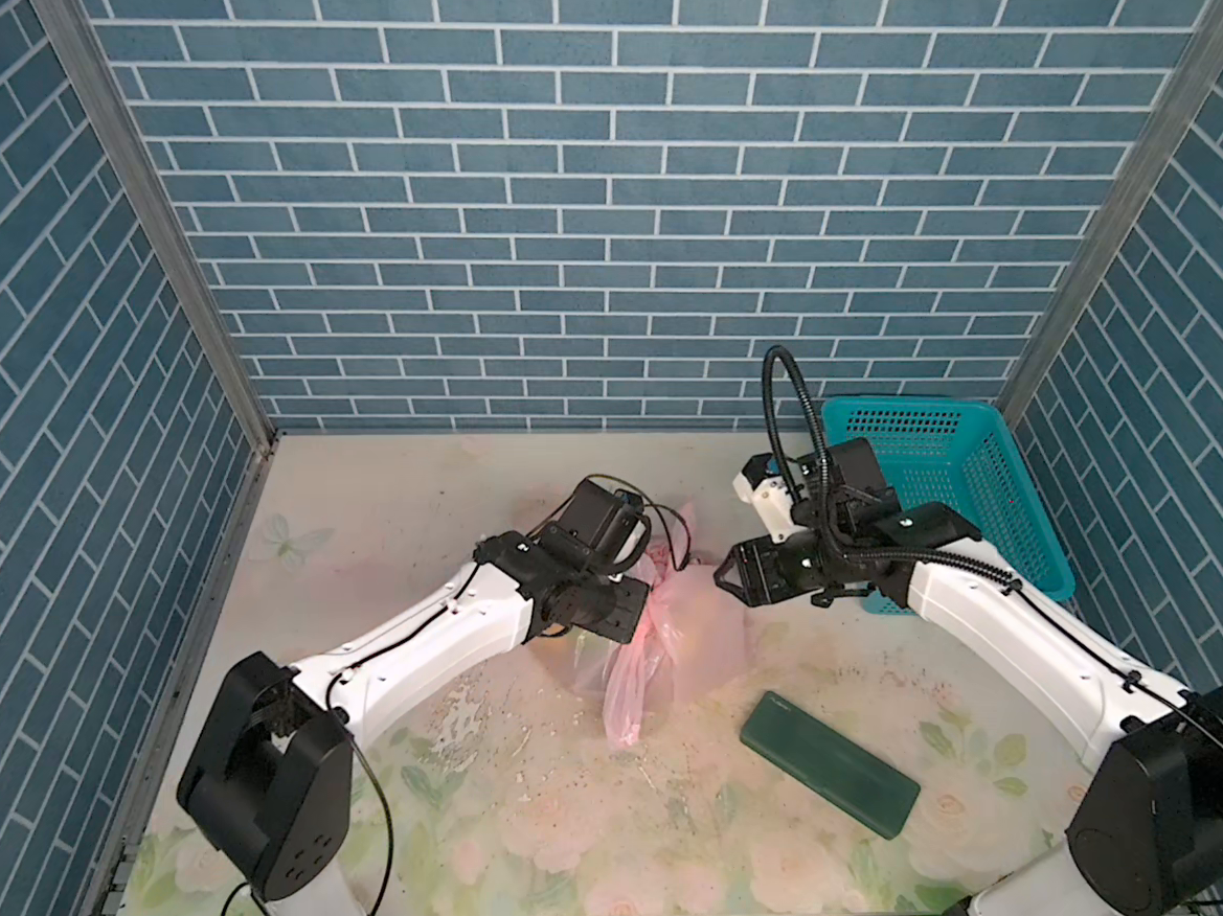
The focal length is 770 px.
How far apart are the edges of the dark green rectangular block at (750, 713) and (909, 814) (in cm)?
19.8
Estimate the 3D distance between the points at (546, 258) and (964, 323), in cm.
61.6
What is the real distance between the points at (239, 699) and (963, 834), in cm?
76.9
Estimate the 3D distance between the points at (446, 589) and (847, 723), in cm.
57.9
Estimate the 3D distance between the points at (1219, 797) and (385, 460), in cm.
106.9
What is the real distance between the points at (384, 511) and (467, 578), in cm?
61.9
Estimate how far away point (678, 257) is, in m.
1.033
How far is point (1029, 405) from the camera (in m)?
1.202
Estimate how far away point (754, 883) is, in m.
0.814
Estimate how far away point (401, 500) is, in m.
1.166
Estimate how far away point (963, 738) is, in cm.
91.9
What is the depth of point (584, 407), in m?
1.248
